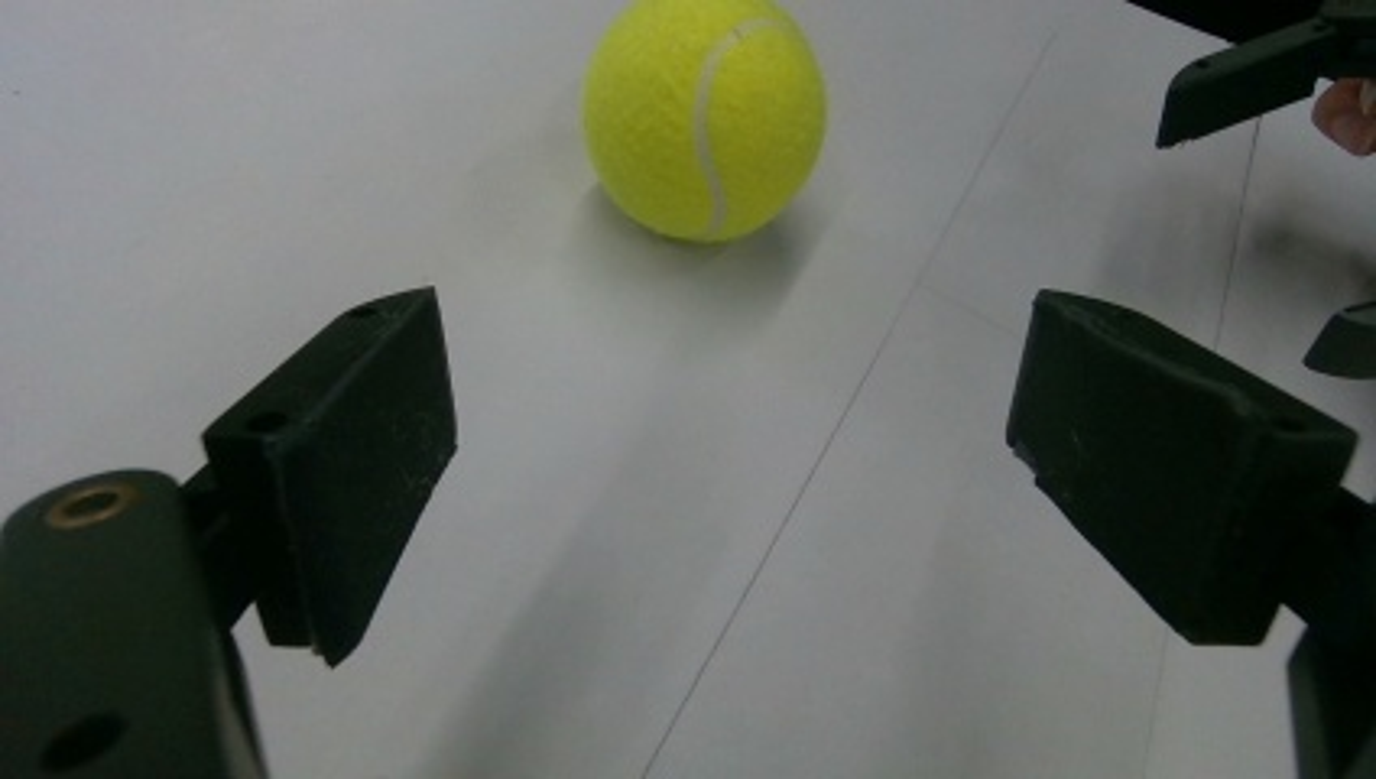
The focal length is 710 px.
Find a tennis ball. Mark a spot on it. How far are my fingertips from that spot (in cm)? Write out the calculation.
Where the fingertips would meet: pixel (719, 359), depth ≈ 10.8 cm
Tennis ball: pixel (705, 92), depth ≈ 16.4 cm
Ahead = object depth - fingertip depth = 16.4 - 10.8 = 5.6 cm
Right of the fingertips ≈ -0.1 cm
Down from the fingertips ≈ -6.5 cm
Distance = sqrt(ahead^2 + right^2 + down^2) = sqrt(5.6^2 + (-0.1)^2 + (-6.5)^2) = 8.6 cm
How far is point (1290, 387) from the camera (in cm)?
22.1
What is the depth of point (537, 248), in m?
0.20
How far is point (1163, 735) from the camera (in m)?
0.16
